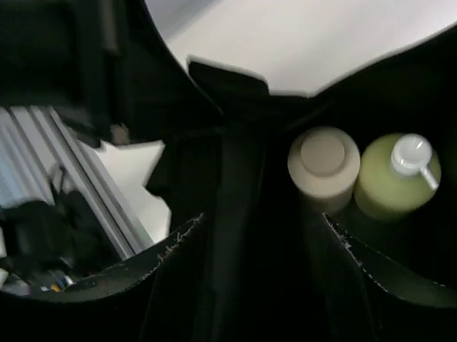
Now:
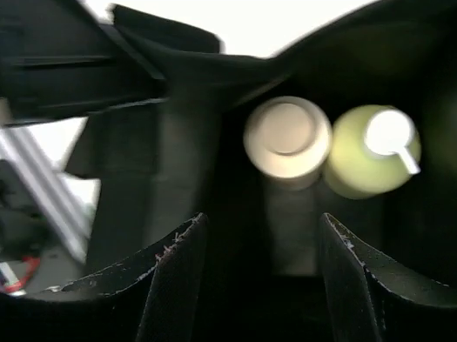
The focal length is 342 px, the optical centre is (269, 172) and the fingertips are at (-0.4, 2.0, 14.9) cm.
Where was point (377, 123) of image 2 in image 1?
[401, 147]
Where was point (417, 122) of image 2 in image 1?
[436, 146]
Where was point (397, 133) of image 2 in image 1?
[418, 153]
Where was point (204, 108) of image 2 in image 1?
[255, 135]
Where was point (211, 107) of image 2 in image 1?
[261, 135]
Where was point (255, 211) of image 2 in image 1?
[293, 231]
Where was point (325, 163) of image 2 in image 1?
[356, 183]
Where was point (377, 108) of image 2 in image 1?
[401, 135]
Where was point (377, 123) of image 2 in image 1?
[401, 147]
